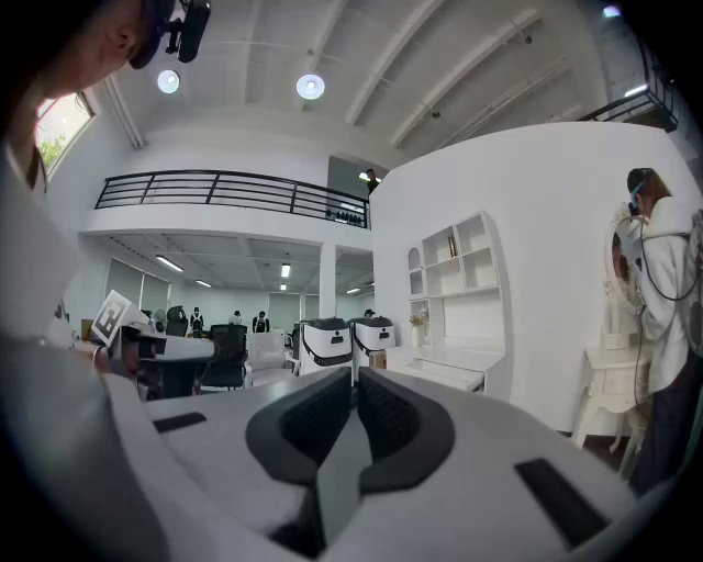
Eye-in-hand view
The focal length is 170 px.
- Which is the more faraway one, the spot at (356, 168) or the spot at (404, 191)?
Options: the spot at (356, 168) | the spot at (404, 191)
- the spot at (356, 168)
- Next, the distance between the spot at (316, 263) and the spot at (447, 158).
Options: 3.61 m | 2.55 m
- 3.61 m
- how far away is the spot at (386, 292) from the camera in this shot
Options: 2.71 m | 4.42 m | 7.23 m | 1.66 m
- 2.71 m
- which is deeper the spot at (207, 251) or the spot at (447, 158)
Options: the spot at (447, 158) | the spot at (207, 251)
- the spot at (207, 251)
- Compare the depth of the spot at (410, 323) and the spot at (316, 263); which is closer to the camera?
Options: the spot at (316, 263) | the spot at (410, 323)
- the spot at (410, 323)
